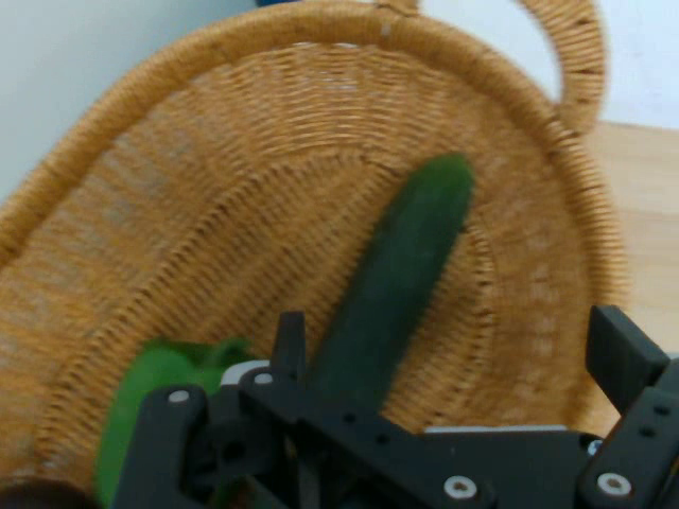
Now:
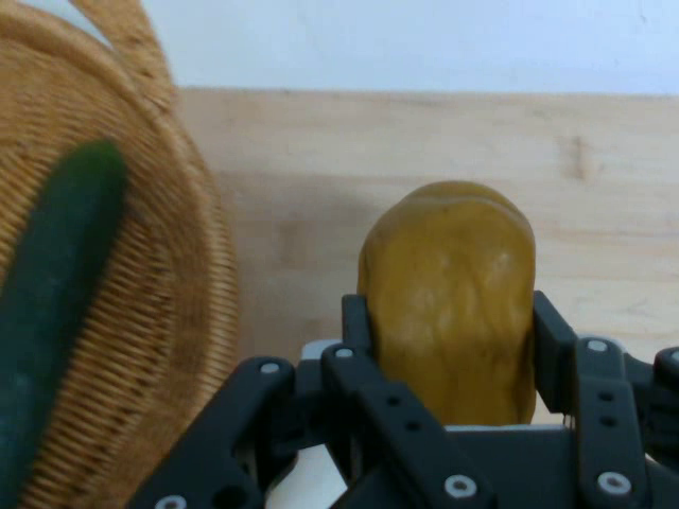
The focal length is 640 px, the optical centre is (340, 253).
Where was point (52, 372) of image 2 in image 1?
[400, 365]
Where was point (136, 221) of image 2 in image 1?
[464, 233]
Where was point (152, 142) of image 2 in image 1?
[502, 161]
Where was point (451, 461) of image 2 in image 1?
on the gripper
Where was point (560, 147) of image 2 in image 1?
out of view
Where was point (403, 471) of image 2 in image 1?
on the gripper
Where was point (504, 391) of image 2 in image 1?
out of view
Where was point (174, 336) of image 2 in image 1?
[492, 349]
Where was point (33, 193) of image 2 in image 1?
[368, 193]
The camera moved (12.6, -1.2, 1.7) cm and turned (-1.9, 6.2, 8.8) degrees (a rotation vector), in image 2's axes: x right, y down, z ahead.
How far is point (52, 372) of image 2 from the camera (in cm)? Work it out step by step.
In image 1: (400, 365)
Lens distortion: small
With the camera's turn undone = (400, 365) rotated by (1.9, -6.2, -8.8) degrees = (345, 338)
Shift in x = 345 - 52 = 293 px
Pixels from centre = 345 - 340 = 5 px
Depth = (focal length * move right - pixels from centre * move ahead) / shift = (640 * 12.6 - 5 * 1.7) / 293 = (8064 - 8.5) / 293 = 8055.5 / 293 = 27.5 cm
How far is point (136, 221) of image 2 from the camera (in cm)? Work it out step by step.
In image 1: (464, 233)
Lens distortion: small
With the camera's turn undone = (464, 233) rotated by (1.9, -6.2, -8.8) degrees = (388, 199)
Shift in x = 388 - 136 = 252 px
Pixels from centre = 388 - 340 = 48 px
Depth = (focal length * move right - pixels from centre * move ahead) / shift = (640 * 12.6 - 48 * 1.7) / 252 = (8064 - 81.6) / 252 = 7982.4 / 252 = 31.7 cm
